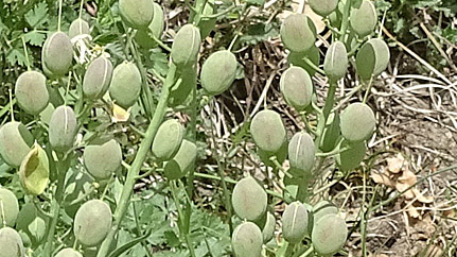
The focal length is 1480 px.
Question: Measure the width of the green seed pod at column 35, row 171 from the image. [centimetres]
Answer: The green seed pod at column 35, row 171: about 0.7 cm.

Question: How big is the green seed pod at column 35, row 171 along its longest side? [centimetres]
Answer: Roughly 1.2 cm at its longest.

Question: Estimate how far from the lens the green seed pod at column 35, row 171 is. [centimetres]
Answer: Close to 36.6 cm.

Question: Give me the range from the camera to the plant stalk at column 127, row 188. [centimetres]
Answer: 38.9 cm or so.

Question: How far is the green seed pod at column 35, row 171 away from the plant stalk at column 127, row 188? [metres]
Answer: Looks like 0.031 m.

